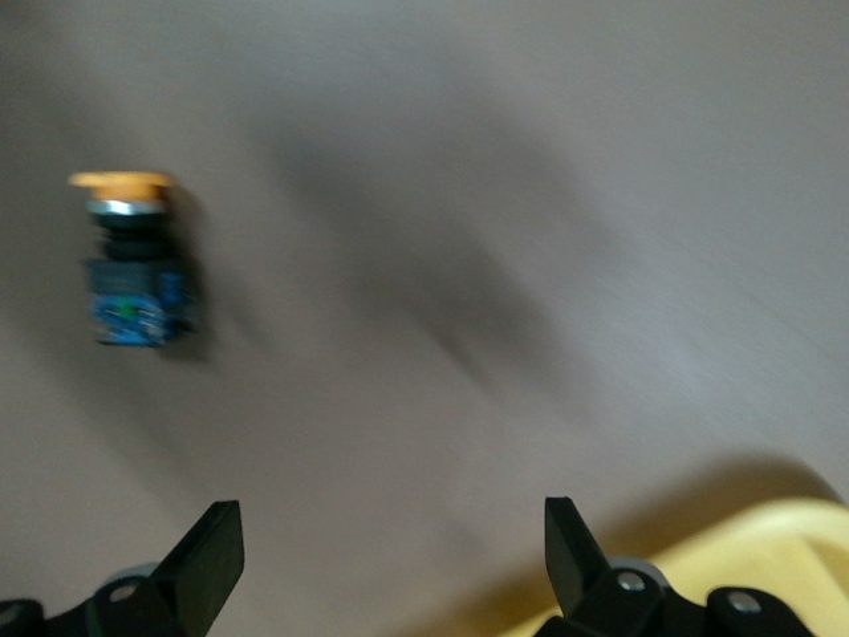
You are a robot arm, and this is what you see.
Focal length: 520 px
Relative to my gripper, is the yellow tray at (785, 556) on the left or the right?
I'm going with right.
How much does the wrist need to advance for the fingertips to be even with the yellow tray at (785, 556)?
2.0 in or so.
